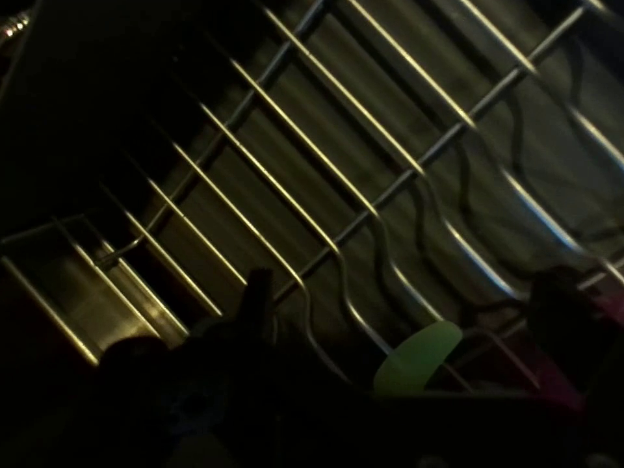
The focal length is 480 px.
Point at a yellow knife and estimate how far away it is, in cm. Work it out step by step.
Pixel: (416, 359)
Endpoints: (398, 345), (434, 372)
Size in the image = sqrt((434 - 398)**2 + (372 - 345)**2) = 45 px
Real size ~ 2.0 cm
Distance from the camera = focal length * real size / size in the image = 480 * 2.0 / 45 = 21.3 cm
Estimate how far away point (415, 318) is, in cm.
26.9
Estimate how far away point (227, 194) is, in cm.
28.5
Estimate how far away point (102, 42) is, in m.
0.19
